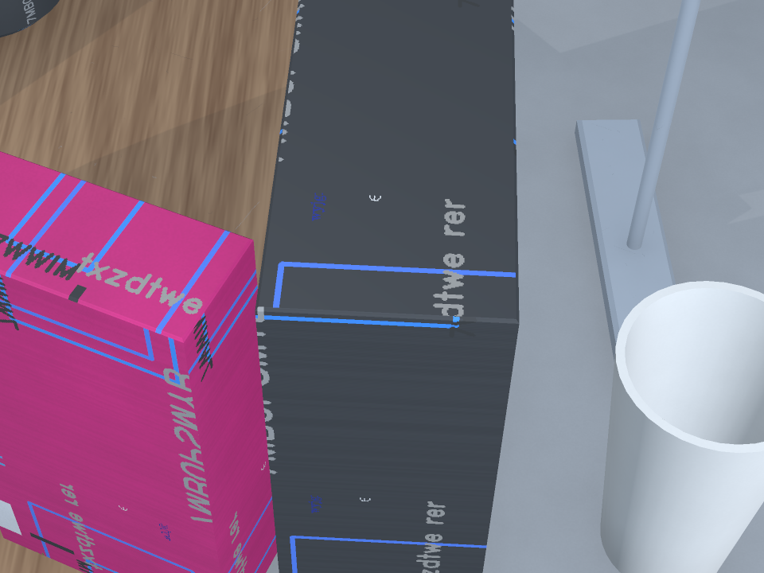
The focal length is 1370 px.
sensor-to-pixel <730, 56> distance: 69.3 cm
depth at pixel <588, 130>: 64.0 cm
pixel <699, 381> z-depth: 48.5 cm
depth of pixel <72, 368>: 39.0 cm
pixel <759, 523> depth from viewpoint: 52.2 cm
